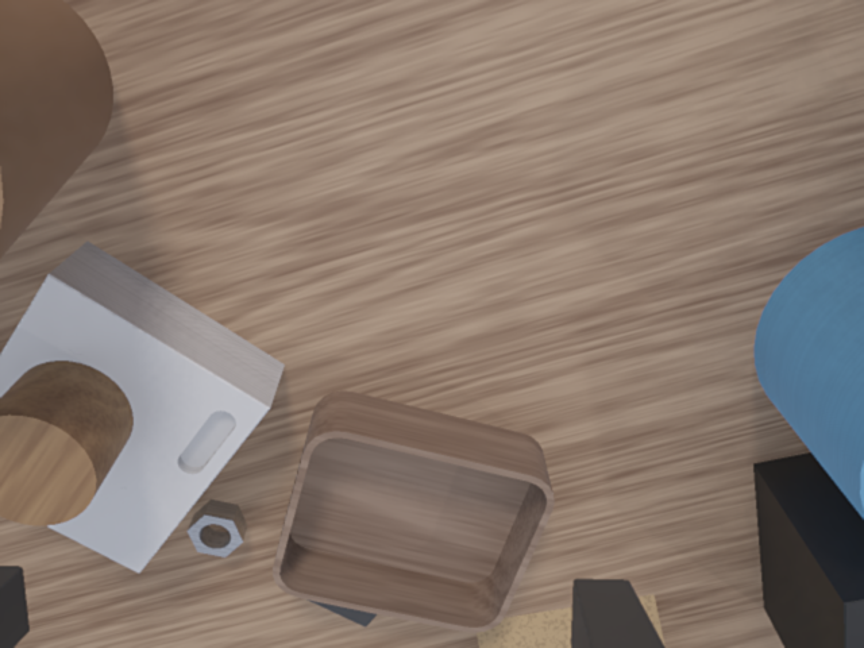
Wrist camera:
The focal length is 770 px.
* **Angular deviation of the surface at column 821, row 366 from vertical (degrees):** 0 degrees
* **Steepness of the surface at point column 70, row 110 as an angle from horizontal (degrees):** 83 degrees
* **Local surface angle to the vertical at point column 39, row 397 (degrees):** 0 degrees
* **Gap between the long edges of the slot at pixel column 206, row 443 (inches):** 0.4in
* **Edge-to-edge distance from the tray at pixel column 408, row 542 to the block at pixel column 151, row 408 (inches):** 0.7in
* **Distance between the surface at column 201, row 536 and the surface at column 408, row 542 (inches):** 3.3in
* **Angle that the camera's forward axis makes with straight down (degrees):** 26 degrees
